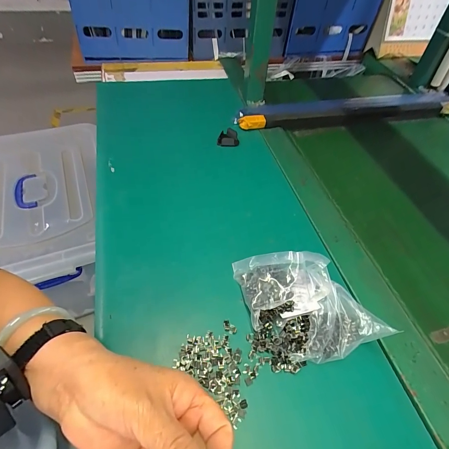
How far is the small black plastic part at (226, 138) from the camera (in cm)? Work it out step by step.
Endpoints: (216, 141), (239, 141)
Real span ≈ 4.1 cm
Apparent span = 239 - 216 = 23 px
Focal length ≈ 290 px
Depth = focal length * real span / apparent span = 290 * 4.1 / 23 = 51.7 cm
